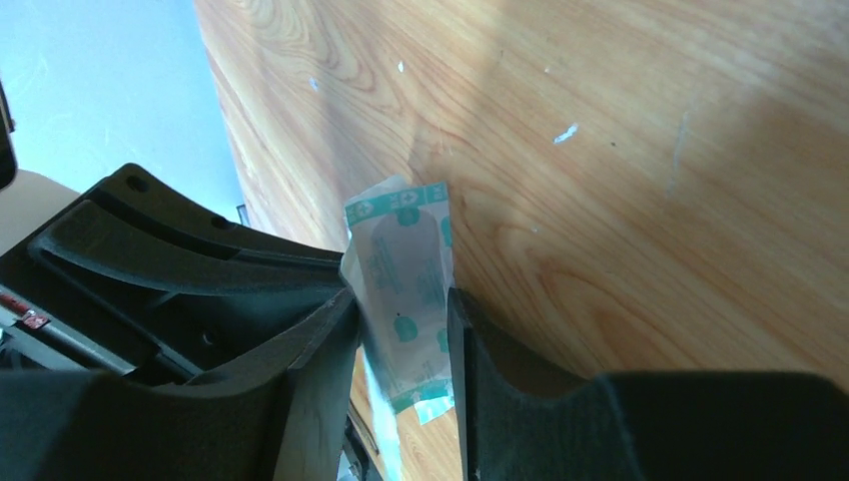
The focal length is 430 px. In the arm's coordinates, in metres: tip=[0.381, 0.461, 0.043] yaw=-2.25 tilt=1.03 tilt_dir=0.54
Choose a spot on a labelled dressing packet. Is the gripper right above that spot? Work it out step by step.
Labelled dressing packet: at (396, 260)
Going straight down, the gripper lands at: (403, 294)
Offset right in the picture ≈ -0.003 m
Offset up in the picture ≈ 0.013 m
Picture right, in the arm's axes = (cos(yaw), sin(yaw)) = (cos(-2.25), sin(-2.25)) = (-0.628, -0.778)
Picture up, in the arm's axes = (-sin(yaw), cos(yaw)) = (0.778, -0.628)
Move = offset right * picture right + offset up * picture up = -0.003 * (-0.628, -0.778) + 0.013 * (0.778, -0.628) = (0.012, -0.006) m
Target = tip + move = (0.381, 0.461) + (0.012, -0.006) = (0.393, 0.455) m
Length of the move = sqrt(0.012^2 + (-0.006)^2) = 0.013 m
Lined up (within 0.02 m)? 0.013 < 0.02, so yes
